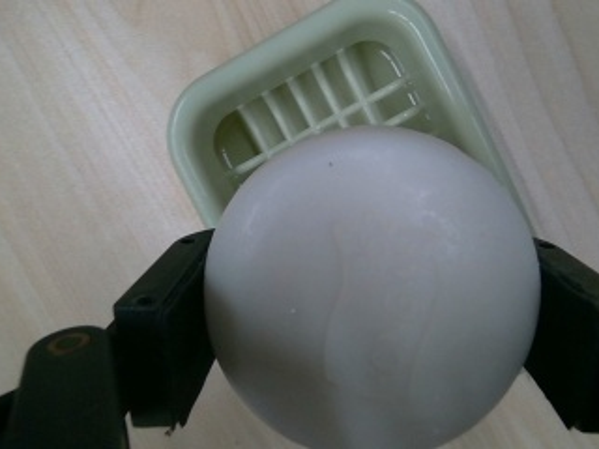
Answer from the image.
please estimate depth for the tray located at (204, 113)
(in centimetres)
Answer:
12.0cm.
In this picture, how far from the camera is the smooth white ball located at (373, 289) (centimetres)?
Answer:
6.8cm.
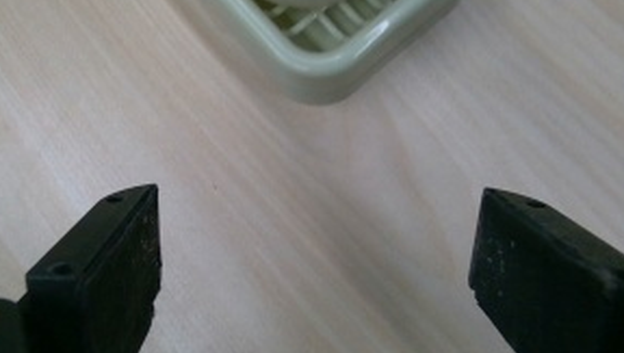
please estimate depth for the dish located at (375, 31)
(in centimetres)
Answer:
15.4cm.
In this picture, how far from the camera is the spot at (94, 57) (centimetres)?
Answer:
18.7cm.
